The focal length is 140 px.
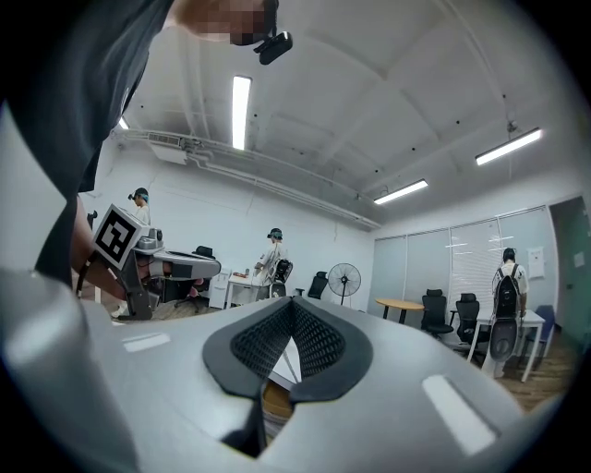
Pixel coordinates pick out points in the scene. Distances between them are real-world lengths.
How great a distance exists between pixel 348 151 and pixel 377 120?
990 mm

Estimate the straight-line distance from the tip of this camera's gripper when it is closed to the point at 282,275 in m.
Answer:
2.154

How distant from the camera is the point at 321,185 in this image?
13.276 feet

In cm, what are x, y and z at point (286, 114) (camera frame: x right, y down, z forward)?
(-17.0, -233.8, 228.8)

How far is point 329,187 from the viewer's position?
13.507 ft

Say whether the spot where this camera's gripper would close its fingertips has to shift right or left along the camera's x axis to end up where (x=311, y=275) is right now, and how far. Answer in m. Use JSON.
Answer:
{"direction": "right", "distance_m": 0.440}

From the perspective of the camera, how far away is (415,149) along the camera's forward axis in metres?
2.243

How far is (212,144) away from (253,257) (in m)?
2.743

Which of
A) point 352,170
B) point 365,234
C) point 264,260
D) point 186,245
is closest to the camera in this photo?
point 264,260

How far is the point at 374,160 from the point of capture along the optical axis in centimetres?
295.2

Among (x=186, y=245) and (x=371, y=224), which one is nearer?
(x=186, y=245)

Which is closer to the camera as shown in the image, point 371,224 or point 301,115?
point 301,115

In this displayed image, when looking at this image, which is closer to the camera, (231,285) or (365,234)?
(231,285)

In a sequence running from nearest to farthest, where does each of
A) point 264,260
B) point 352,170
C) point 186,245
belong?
point 264,260 → point 186,245 → point 352,170

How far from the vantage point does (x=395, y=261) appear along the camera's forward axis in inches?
135.44

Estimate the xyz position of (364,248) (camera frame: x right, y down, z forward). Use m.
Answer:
(2.289, 0.545, 4.336)

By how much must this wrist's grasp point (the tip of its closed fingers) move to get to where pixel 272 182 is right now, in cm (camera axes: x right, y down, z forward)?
(-48.4, -113.2, 283.2)

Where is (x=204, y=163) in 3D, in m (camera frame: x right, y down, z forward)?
(-2.082, -1.554, 2.688)

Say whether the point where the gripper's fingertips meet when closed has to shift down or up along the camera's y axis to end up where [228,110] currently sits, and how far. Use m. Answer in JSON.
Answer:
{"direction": "up", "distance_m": 2.423}

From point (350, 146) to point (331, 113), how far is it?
3.043ft

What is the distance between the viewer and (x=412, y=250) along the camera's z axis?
3030 mm

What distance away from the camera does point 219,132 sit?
259.5 centimetres

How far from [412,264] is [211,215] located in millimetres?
5162

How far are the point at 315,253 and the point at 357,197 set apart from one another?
5.932ft

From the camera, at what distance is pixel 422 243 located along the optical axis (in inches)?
110.51

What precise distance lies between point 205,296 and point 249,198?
8.345 feet

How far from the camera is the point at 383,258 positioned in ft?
12.696
